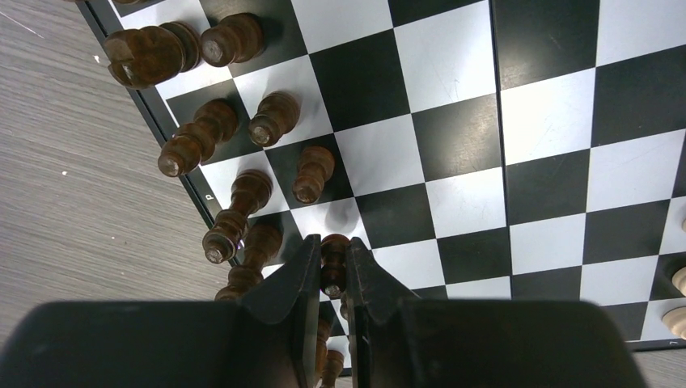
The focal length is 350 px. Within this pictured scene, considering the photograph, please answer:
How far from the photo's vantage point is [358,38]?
123mm

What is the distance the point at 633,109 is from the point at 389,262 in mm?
116

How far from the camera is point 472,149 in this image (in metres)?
0.141

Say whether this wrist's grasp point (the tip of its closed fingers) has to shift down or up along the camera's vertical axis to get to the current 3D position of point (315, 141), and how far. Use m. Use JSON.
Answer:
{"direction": "up", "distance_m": 0.041}

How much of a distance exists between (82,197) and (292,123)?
145 millimetres

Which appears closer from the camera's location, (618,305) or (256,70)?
(256,70)

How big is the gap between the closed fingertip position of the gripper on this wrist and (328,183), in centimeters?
2.5

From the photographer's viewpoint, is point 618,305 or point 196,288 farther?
point 196,288

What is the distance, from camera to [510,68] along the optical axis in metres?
0.123

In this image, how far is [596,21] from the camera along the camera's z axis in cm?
11.3

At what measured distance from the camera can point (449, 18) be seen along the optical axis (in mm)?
117

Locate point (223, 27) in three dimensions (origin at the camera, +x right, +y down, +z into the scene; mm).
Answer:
(-35, -52, 106)

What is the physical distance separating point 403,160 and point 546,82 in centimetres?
5.8

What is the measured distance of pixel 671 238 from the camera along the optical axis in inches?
6.04

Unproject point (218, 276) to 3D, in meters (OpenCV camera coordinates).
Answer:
(-0.076, 0.049, 0.219)

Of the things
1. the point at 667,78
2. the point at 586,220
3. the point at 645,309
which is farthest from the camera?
the point at 645,309

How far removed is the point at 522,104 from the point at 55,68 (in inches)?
7.91

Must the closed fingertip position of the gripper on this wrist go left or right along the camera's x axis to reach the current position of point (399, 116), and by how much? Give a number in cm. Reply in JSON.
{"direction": "right", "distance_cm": 2.7}

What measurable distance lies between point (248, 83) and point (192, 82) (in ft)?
0.074

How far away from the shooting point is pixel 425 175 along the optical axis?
149 mm

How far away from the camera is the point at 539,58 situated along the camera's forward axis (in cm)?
12.1

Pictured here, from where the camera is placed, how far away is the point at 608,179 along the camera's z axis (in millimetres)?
142

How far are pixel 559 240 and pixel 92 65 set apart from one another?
0.226m

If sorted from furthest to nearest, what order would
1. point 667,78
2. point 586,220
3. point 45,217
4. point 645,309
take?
point 45,217 > point 645,309 > point 586,220 > point 667,78

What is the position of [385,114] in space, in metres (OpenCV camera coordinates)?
(0.018, -0.033, 0.137)

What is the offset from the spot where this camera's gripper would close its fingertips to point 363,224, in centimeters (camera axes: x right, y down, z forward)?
(1.5, -0.6, 1.6)
